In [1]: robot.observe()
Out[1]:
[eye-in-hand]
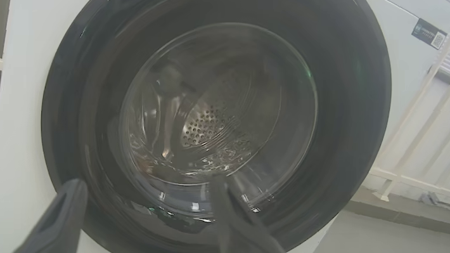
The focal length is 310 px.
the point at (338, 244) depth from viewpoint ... 127.6 centimeters.
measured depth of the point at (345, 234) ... 138.0 centimeters.
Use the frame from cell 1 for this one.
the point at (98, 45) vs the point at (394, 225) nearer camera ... The point at (98, 45).
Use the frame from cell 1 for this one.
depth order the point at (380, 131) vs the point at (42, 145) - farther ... The point at (380, 131).
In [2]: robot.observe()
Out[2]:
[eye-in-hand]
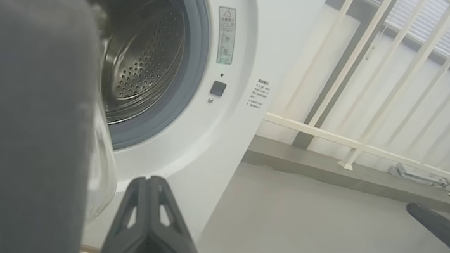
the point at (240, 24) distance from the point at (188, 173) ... 25.4 centimeters.
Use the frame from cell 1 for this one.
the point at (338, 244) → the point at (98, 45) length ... 122.9 centimeters.
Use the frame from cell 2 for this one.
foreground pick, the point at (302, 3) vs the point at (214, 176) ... The point at (302, 3).
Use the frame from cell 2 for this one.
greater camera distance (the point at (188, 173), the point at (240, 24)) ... The point at (188, 173).
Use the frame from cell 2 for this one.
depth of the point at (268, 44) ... 46.4 centimeters.
